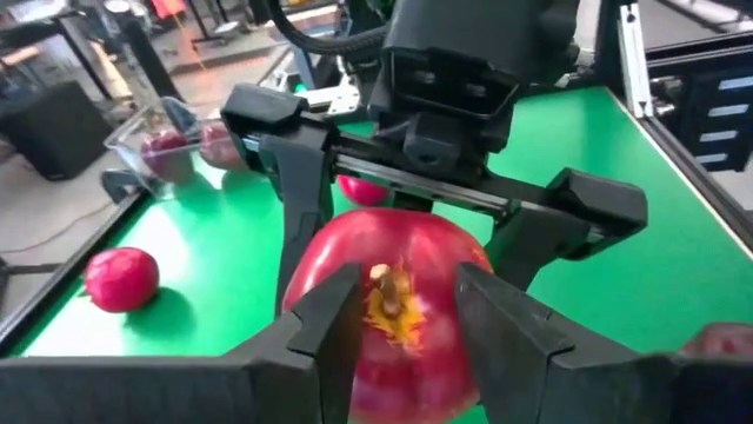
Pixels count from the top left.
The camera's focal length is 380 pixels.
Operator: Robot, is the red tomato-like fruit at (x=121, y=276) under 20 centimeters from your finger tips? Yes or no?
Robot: No
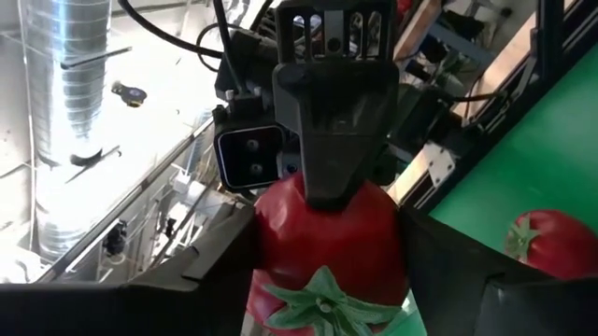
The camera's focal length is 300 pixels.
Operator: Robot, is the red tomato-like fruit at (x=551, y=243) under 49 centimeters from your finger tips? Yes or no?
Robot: Yes
